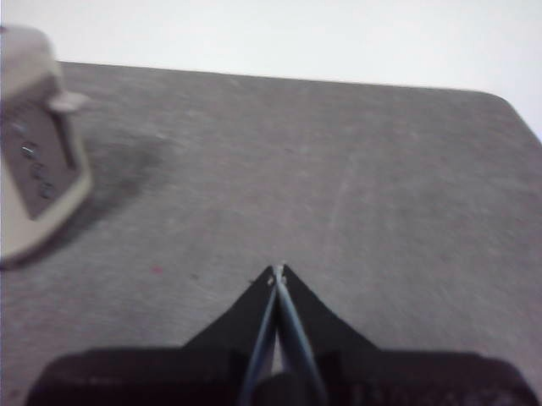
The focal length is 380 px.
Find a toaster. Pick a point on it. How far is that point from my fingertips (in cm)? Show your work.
Where the fingertips would meet: at (280, 293), depth ≈ 12.3 cm
Toaster: at (46, 179), depth ≈ 33.6 cm
Forward = object depth − fingertip depth = 33.6 − 12.3 = 21.3 cm
Right of the fingertips ≈ -20.4 cm
Down from the fingertips ≈ -4.9 cm
Total distance = √(forward² + right² + down²) = √(21.3² + (-20.4)² + (-4.9)²) = 29.9 cm
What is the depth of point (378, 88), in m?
0.720
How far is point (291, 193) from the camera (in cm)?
44.9
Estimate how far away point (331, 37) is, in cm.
68.9
